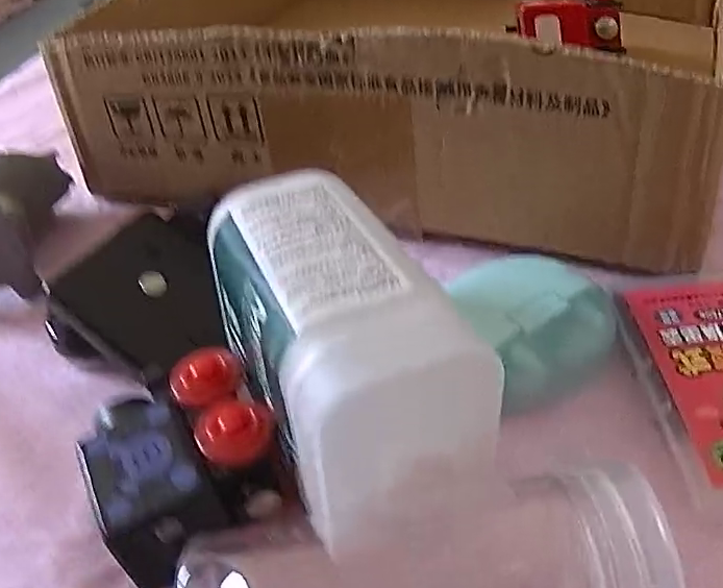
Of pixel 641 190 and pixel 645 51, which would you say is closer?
pixel 641 190

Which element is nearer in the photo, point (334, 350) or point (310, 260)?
point (334, 350)

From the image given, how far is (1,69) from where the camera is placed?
28.06 inches

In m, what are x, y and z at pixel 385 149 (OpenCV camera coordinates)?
(0.008, -0.048, 0.255)

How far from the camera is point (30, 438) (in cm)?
22.5

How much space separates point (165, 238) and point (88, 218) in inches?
3.07

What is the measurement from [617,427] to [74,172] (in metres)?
0.269

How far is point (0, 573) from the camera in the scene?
0.614 ft

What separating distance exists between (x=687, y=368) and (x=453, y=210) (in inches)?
3.74

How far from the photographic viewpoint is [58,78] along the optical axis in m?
0.284

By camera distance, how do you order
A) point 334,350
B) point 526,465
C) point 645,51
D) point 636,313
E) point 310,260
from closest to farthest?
point 334,350
point 310,260
point 526,465
point 636,313
point 645,51

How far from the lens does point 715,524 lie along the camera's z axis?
177 millimetres

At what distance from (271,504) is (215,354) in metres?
0.045

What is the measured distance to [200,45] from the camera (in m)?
0.253

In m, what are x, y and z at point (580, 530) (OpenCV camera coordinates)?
(0.039, 0.041, 0.128)

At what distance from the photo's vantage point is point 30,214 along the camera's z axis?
0.283 meters

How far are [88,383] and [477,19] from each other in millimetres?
290

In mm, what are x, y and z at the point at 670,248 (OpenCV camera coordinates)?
(97, -17, 234)

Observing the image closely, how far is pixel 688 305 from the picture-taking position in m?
0.226

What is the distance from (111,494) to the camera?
172 millimetres

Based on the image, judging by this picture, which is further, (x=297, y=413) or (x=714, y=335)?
(x=714, y=335)

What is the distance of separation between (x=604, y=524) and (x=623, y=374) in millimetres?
99

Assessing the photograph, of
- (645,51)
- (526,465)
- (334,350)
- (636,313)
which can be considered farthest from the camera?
(645,51)
